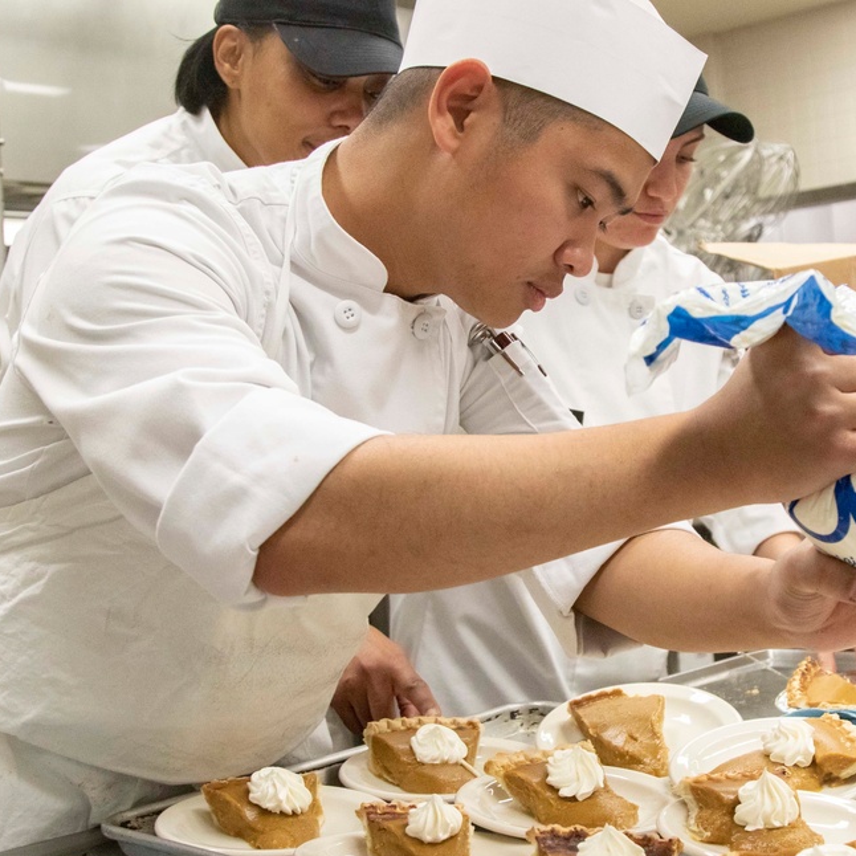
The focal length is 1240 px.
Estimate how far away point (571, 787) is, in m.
1.214
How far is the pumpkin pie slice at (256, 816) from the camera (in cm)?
115.9
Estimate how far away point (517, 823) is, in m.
1.262
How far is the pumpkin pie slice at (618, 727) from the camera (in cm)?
141.3
